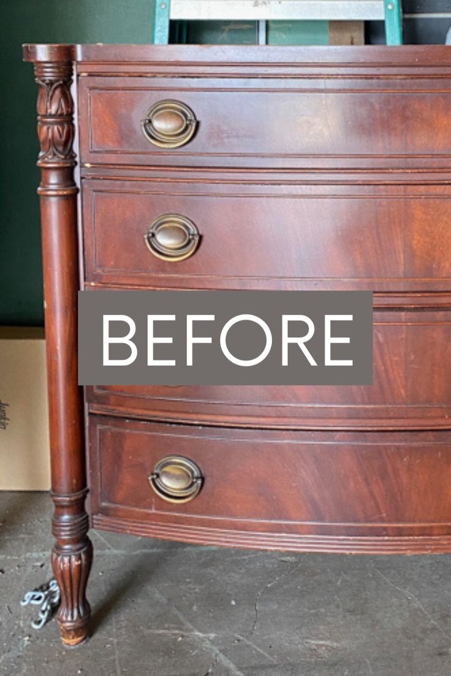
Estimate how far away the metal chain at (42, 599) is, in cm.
200.4
